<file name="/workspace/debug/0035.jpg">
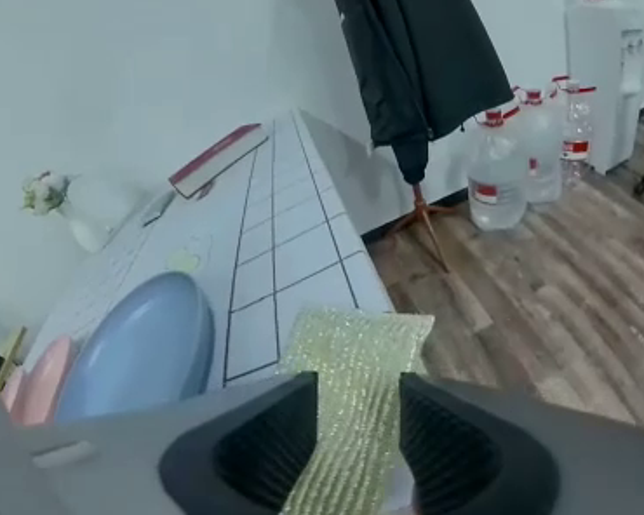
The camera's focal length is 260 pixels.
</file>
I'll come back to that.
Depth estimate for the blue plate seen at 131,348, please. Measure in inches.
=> around 11 in
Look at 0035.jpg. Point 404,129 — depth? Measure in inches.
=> around 23 in
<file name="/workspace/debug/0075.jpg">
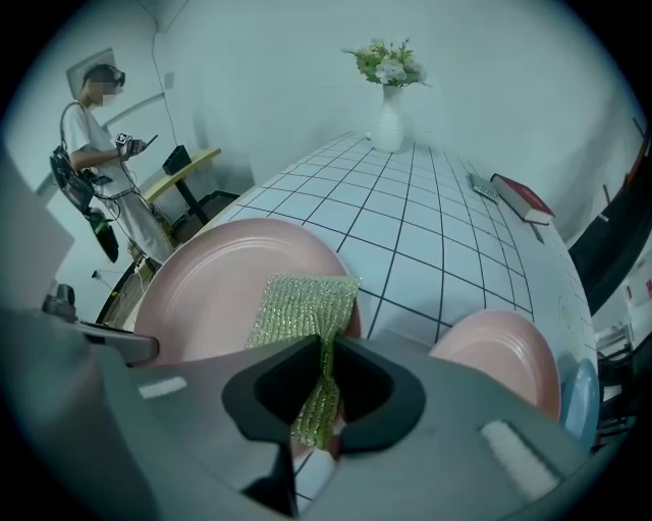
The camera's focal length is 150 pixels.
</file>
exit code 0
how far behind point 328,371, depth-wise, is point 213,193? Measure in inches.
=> around 61 in
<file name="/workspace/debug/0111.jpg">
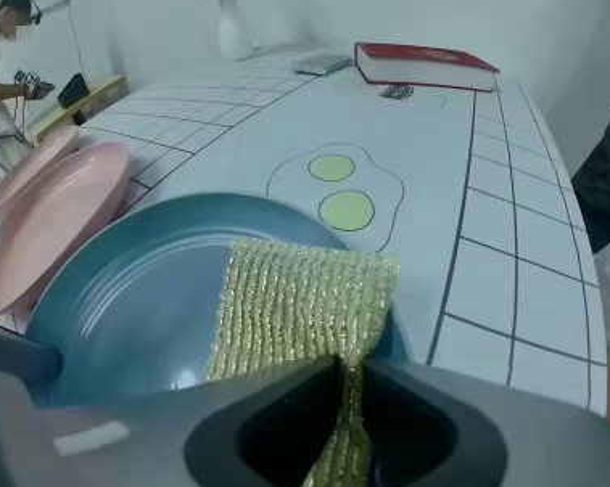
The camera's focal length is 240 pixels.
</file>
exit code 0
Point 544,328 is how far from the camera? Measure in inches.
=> around 4 in
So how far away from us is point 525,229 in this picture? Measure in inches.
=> around 6 in
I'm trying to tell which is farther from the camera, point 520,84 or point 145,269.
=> point 520,84
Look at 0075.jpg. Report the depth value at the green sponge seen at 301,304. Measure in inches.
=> around 5 in
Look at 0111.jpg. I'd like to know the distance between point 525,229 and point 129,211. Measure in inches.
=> around 15 in
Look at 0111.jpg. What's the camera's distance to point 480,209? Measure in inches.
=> around 7 in
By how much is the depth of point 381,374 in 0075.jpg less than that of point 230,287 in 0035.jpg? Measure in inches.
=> 8 in
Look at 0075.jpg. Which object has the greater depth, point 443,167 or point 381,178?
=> point 443,167
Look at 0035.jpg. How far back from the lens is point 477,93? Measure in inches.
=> around 21 in
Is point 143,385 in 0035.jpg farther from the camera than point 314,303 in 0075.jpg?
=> yes
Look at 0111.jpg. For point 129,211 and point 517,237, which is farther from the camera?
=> point 129,211
